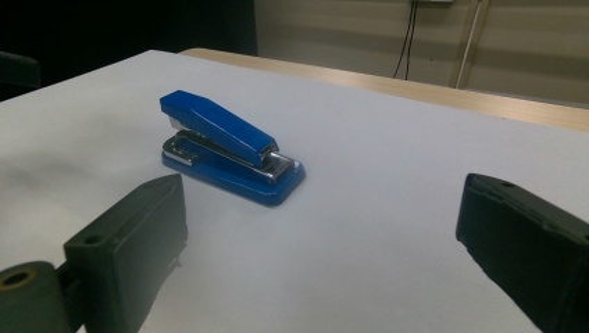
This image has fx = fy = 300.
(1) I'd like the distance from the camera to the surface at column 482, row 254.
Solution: 8 centimeters
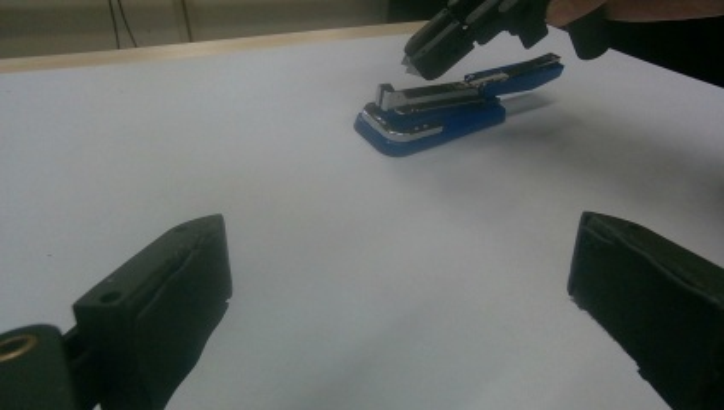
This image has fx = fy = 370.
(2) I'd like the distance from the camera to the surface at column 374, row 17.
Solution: 173 centimeters
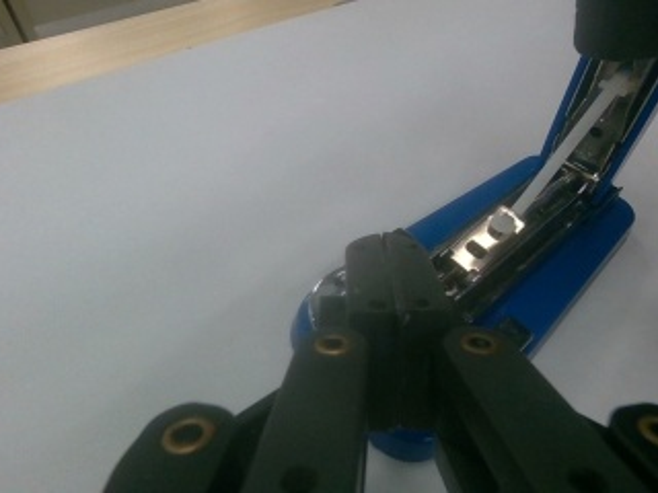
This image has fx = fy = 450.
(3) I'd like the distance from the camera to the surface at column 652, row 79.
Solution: 12 centimeters
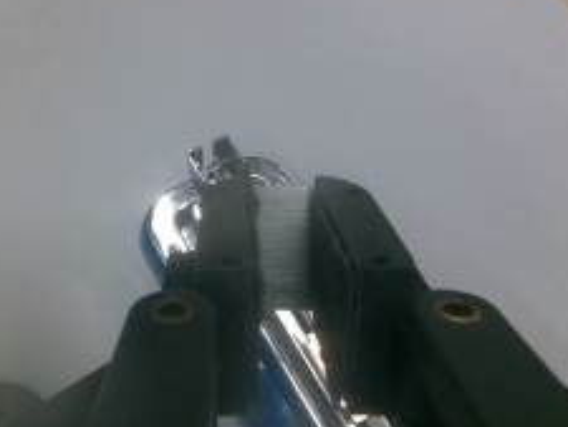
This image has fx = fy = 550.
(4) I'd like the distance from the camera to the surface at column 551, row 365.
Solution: 19 centimeters
